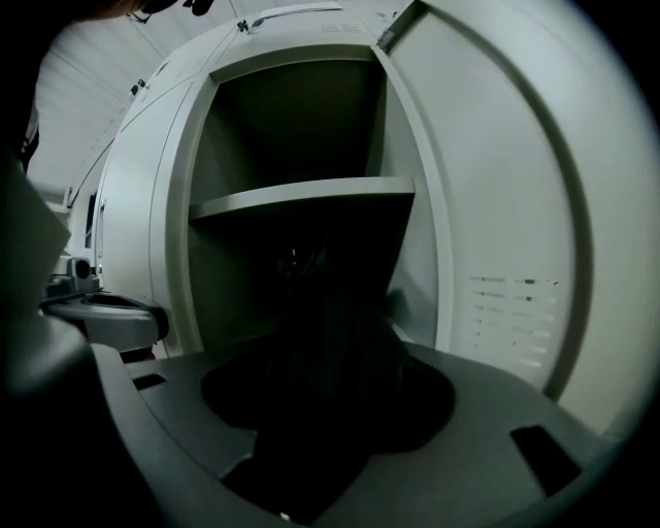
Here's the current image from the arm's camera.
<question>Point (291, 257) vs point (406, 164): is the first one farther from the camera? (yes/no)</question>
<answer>yes</answer>
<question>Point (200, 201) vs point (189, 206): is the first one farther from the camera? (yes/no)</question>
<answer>yes</answer>
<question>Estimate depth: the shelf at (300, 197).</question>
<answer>I'd estimate 160 millimeters.</answer>
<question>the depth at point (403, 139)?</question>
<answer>Approximately 159 millimeters.</answer>
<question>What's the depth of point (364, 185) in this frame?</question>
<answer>Point (364, 185) sits about 160 millimeters away.</answer>
